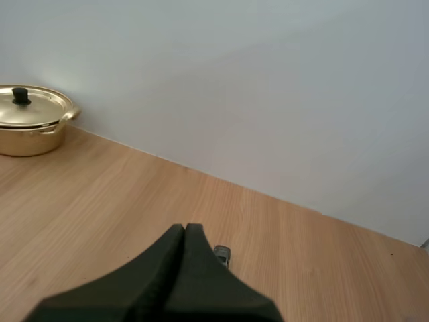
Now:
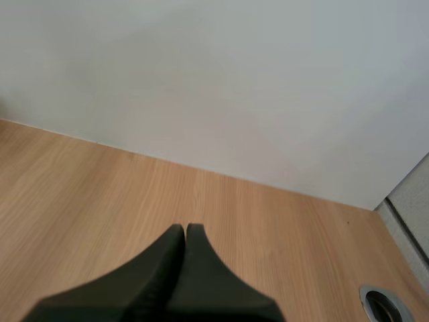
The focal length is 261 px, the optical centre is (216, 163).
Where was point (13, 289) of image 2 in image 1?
[92, 265]
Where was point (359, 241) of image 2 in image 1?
[404, 275]
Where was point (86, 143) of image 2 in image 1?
[149, 156]
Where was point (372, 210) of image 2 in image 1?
[419, 246]
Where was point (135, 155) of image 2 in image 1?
[189, 169]
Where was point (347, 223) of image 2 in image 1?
[391, 254]
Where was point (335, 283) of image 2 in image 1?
[378, 310]
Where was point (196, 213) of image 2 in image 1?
[242, 227]
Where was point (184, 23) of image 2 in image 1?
[247, 59]
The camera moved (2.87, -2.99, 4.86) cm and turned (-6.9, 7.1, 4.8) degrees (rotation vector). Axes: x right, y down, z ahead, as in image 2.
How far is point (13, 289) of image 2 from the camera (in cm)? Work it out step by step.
Match in image 1: (92, 265)
Lens distortion: small
Corrected for the turn = (92, 265) rotated by (6.9, -7.1, -4.8) degrees = (64, 247)
Shift in x = 64 - 13 = 51 px
Pixels from centre = 64 - 216 = -152 px
Depth = (focal length * move right - pixels from centre * move ahead) / shift = (261 * 2.87 - (-152) * 4.86) / 51 = (749.07 - (-738.72)) / 51 = 1487.79 / 51 = 29.2 cm
